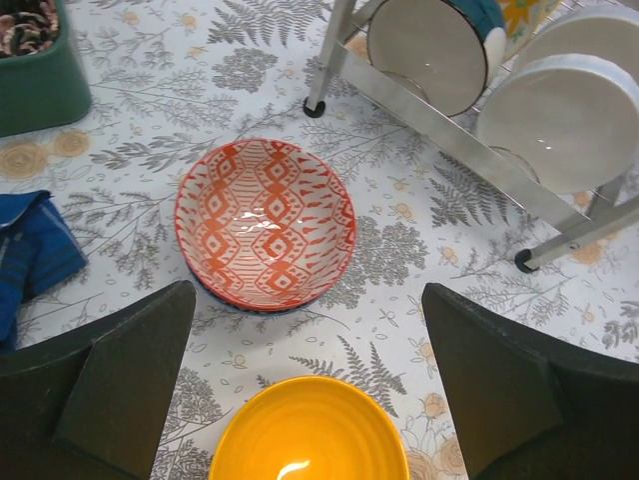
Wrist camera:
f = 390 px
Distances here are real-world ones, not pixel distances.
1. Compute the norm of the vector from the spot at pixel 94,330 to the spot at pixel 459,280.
around 32.6 centimeters
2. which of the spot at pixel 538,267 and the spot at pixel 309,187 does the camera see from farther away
the spot at pixel 538,267
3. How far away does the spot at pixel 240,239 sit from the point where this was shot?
around 29.0 centimeters
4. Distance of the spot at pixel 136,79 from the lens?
around 37.6 centimeters
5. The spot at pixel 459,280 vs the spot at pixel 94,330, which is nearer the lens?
the spot at pixel 94,330
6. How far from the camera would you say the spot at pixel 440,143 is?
around 35.0 centimeters
